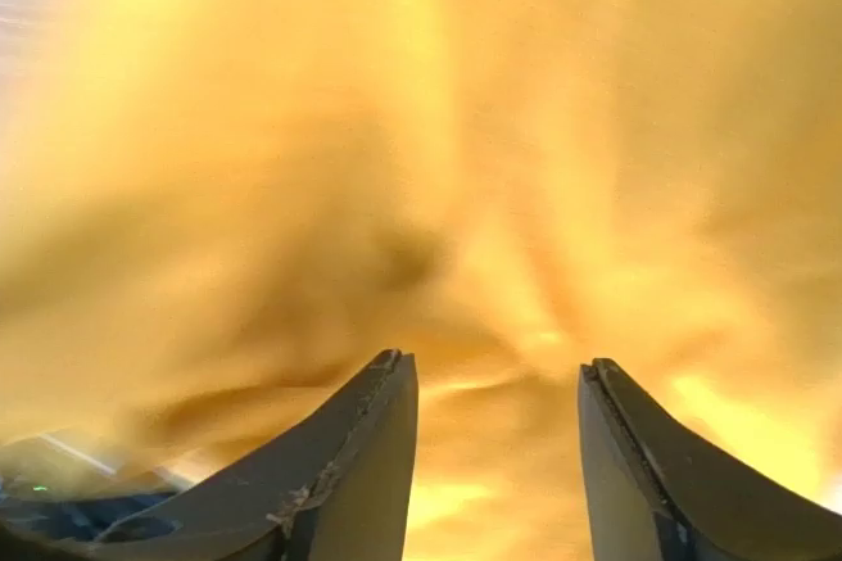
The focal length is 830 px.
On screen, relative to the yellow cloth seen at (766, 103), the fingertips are lower.
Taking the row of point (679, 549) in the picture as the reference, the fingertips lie above it.
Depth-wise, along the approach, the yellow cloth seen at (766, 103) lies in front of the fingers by 3cm.
